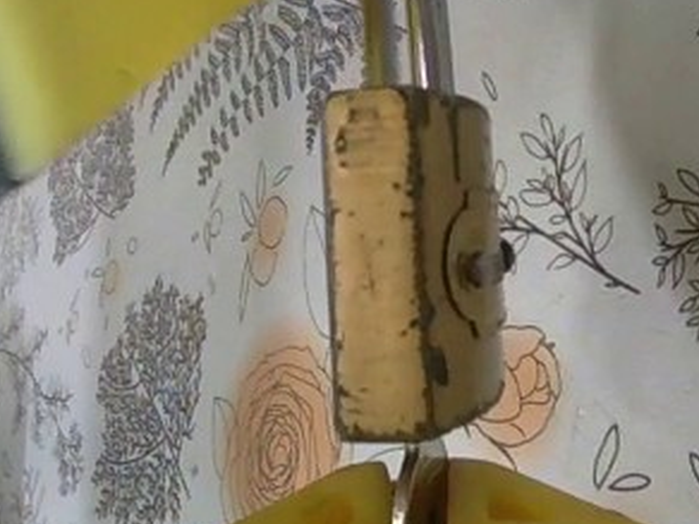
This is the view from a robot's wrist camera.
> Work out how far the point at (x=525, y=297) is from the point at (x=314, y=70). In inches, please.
3.0 in
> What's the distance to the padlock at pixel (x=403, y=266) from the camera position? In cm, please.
7.1 cm
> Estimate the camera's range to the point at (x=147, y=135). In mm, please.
246 mm
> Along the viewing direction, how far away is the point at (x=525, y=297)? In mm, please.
126 mm
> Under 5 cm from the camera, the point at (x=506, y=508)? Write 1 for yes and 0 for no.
0
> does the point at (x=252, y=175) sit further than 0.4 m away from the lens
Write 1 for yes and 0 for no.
0
